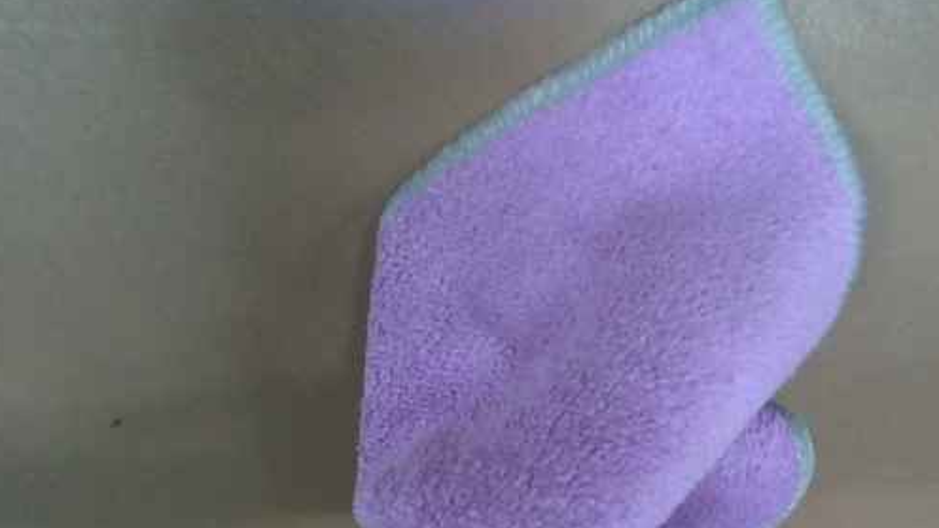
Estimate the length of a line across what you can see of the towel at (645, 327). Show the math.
Physical span ≈ 9.6 cm
Edge pixels: (371, 304), (817, 342)
Apparent span = √((817 - 371)² + (342 - 304)²) = 448 px
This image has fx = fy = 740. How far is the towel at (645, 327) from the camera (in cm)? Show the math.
Distance from the camera = focal length · physical span / apparent span = 740 · 9.6 / 448 = 15.9 cm
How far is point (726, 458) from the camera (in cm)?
17.7
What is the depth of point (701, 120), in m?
0.154
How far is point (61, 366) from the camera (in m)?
0.175
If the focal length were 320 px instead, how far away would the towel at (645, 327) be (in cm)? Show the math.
Distance from the camera = focal length · physical span / apparent span = 320 · 9.6 / 448 = 6.9 cm
